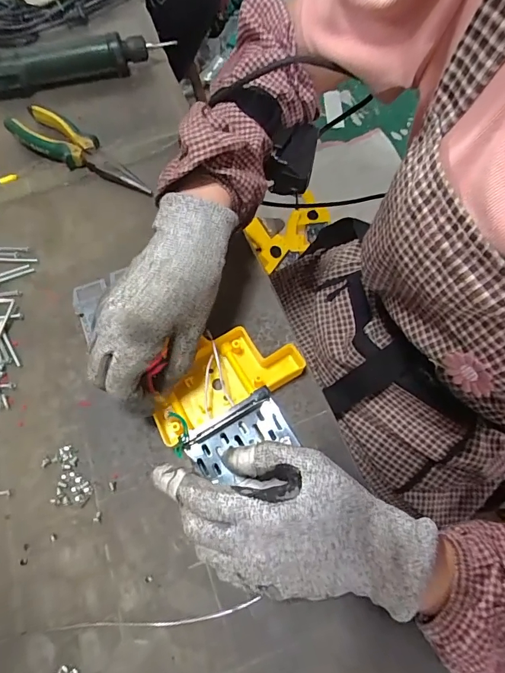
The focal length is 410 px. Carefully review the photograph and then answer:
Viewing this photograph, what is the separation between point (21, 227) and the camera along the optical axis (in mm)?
425

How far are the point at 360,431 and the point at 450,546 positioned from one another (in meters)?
0.247

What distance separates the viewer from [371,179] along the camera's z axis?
4.127 ft

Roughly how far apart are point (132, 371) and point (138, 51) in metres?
0.447

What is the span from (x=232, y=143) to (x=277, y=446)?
0.210m

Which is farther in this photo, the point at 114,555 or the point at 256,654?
the point at 114,555

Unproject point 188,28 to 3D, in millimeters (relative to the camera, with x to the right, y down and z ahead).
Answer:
(-158, -756, 1007)

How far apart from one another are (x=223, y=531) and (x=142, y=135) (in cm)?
43.6

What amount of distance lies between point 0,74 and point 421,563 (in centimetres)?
64.2

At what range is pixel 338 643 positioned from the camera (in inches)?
10.72

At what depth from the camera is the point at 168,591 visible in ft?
0.951

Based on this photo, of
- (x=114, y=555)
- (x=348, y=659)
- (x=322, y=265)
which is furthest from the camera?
(x=322, y=265)

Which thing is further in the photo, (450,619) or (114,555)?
(114,555)

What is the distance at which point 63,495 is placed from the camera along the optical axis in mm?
314

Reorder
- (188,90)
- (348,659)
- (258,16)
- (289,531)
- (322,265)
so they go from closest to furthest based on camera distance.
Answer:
(289,531) → (348,659) → (258,16) → (322,265) → (188,90)

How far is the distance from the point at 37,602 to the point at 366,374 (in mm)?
352

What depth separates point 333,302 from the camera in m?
0.514

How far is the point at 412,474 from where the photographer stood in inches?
19.22

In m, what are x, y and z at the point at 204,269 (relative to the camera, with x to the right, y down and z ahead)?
(-0.034, -0.047, 0.289)

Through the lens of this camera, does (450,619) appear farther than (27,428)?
No

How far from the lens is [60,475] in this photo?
1.052 ft

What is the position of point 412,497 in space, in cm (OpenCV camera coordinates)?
(19.6, 19.8, 50.3)

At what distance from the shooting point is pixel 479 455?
451 millimetres
